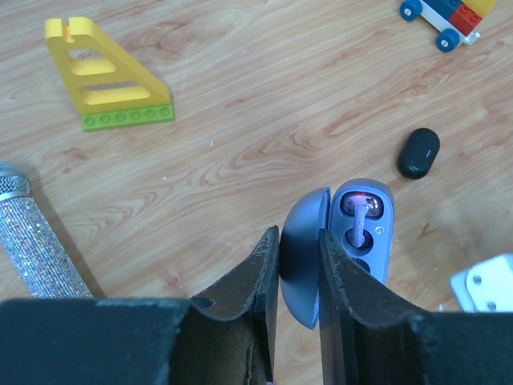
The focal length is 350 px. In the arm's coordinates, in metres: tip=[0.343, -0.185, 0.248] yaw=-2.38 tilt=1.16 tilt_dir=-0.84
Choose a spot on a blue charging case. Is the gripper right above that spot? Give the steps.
Blue charging case: at (315, 214)
Going straight down, the gripper lands at: (300, 236)
Offset right in the image ≈ 0.003 m
Offset up in the image ≈ 0.005 m
Image right, in the arm's axes = (cos(yaw), sin(yaw)) = (cos(-2.38), sin(-2.38)) = (-0.724, -0.690)
Image up, in the arm's axes = (-sin(yaw), cos(yaw)) = (0.690, -0.724)
Move = offset right × image right + offset up × image up = 0.003 × (-0.724, -0.690) + 0.005 × (0.690, -0.724) = (0.001, -0.006) m
New position = tip + move = (0.343, -0.185) + (0.001, -0.006) = (0.344, -0.191) m
Length of the move = √(0.001² + (-0.006)²) = 0.006 m
Lined up (within 0.02 m)? 0.006 < 0.02, so yes
